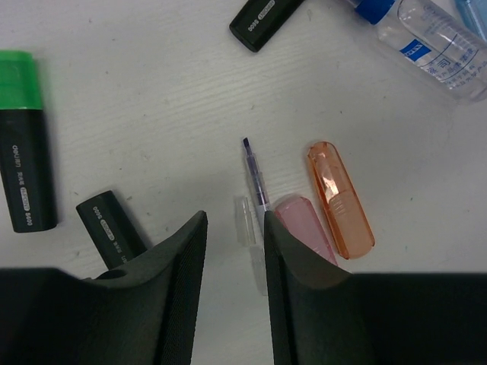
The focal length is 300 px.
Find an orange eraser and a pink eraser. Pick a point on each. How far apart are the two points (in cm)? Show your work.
Orange eraser: pixel (340, 199), depth: about 20.0 cm
Pink eraser: pixel (303, 228), depth: about 19.8 cm
Gap in the image plane: about 3.2 cm
Depth gap = 20.0 - 19.8 = 0.2 cm
Total distance = sqrt(gap in the image plane^2 + depth gap^2) = sqrt(3.2^2 + 0.2^2) = 3.2 cm
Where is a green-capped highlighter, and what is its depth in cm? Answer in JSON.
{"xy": [27, 152], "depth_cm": 17.0}
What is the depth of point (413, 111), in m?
0.212
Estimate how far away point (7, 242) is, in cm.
18.7
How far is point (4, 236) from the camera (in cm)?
18.7
